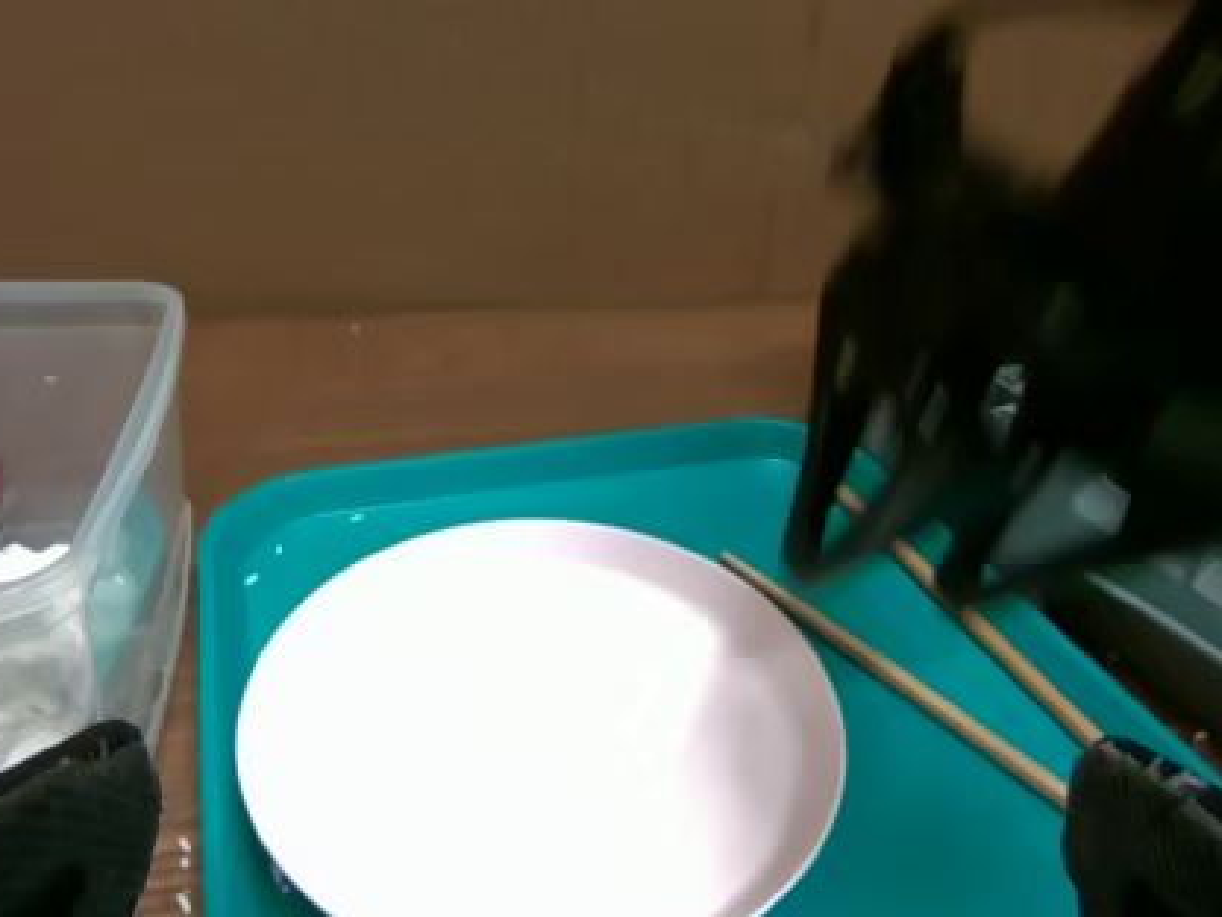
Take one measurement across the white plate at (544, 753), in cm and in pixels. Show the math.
Real size ≈ 18.3 cm
Opposite edges: (239, 742), (844, 742)
Size in pixels = 844 - 239 = 605 px
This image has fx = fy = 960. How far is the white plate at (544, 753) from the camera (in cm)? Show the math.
Depth = focal length · real size / size in pixels = 960 · 18.3 / 605 = 29.0 cm
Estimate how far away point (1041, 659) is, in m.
0.362
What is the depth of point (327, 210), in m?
0.567
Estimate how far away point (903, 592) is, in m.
0.397
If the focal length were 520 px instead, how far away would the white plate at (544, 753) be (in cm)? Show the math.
Depth = focal length · real size / size in pixels = 520 · 18.3 / 605 = 15.7 cm
